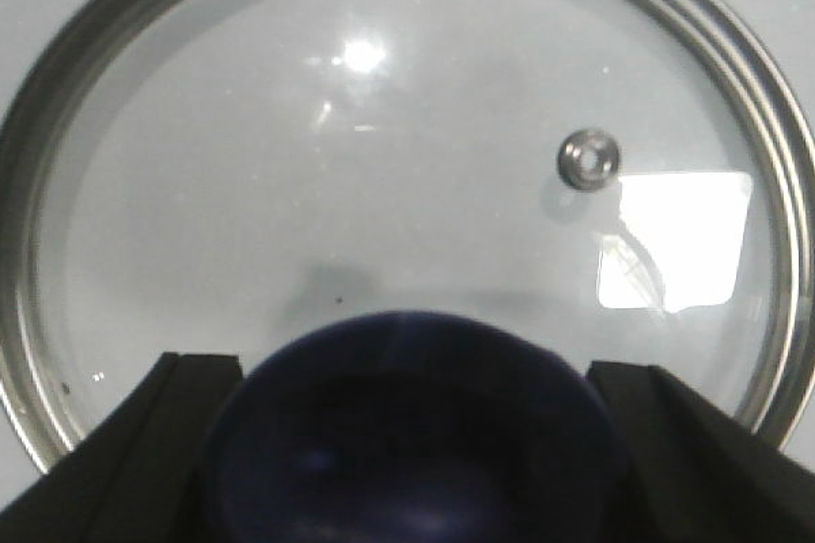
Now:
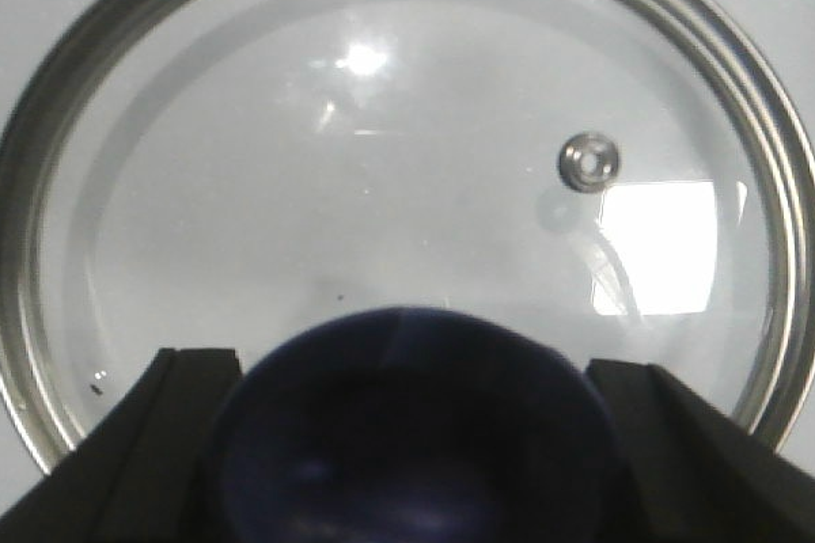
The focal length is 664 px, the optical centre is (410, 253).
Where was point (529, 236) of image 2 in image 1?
[531, 232]
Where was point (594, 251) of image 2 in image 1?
[599, 248]
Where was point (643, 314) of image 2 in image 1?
[647, 308]
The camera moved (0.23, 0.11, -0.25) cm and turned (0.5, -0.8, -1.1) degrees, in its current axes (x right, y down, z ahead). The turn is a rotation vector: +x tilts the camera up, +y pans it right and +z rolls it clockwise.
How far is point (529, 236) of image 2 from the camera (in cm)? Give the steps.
Same point in image 1: (531, 232)
Lens distortion: small
With the camera's turn undone = (531, 232) rotated by (-0.5, 0.8, 1.1) degrees = (541, 240)
Shift in x = 541 − 529 = 12 px
Pixels from centre = 541 − 410 = 131 px
Depth = (focal length × move right − pixels from centre × move ahead) / shift = (664 × 0.23 − 131 × (-0.25)) / 12 = (152.72 − (-32.75)) / 12 = 185.47 / 12 = 15.5 cm
